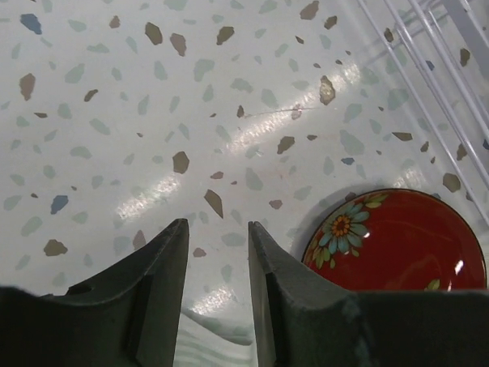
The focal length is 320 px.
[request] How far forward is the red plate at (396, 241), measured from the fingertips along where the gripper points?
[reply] Around 2.2 inches
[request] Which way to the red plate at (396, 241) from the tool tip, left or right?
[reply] Right
